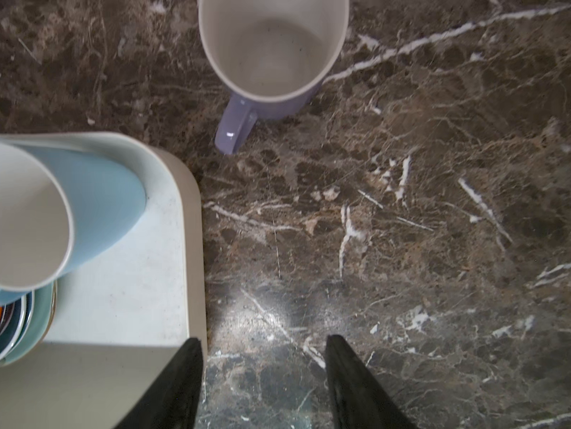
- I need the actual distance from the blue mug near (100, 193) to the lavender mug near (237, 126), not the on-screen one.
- I'd say 0.102 m.
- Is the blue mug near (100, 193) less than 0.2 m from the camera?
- Yes
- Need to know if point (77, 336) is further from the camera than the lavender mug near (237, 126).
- Yes
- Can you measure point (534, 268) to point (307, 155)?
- About 0.257 m, straight-line.
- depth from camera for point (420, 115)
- Roughly 0.237 m from the viewpoint.
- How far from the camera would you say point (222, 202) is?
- 0.238 m from the camera.
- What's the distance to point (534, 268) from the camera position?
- 0.269 m, roughly.
